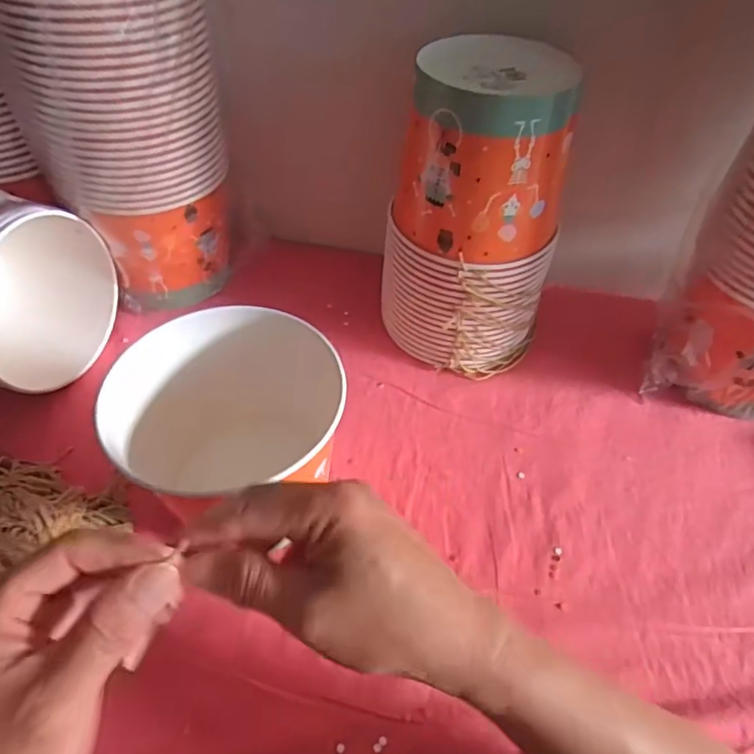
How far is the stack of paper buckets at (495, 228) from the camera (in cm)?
50.0
